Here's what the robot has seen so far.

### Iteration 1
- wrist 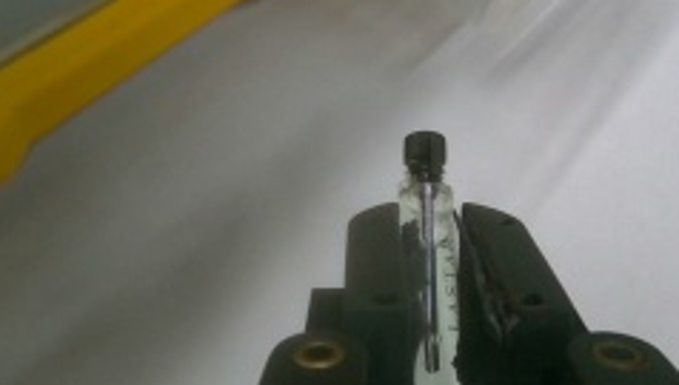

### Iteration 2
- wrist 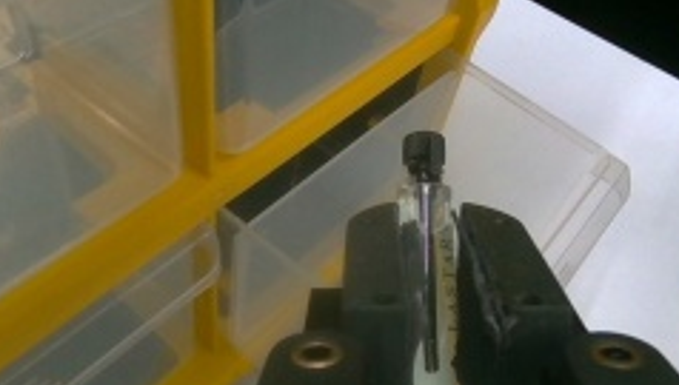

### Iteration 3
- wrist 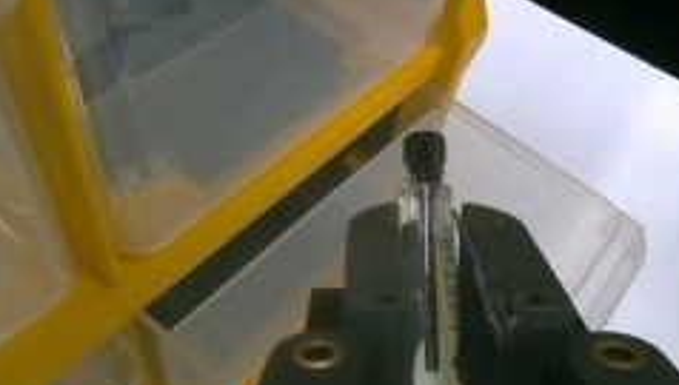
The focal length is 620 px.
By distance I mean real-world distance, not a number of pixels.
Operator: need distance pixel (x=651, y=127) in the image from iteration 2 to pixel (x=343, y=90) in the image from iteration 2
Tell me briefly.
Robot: ~0.294 m
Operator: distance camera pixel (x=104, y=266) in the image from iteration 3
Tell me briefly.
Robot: It's roughly 0.119 m from the lens.
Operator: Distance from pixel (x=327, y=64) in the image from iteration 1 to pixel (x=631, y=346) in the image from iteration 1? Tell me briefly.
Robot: I get 0.142 m.
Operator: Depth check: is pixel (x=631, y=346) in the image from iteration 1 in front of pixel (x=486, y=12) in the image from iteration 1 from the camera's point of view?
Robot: Yes.
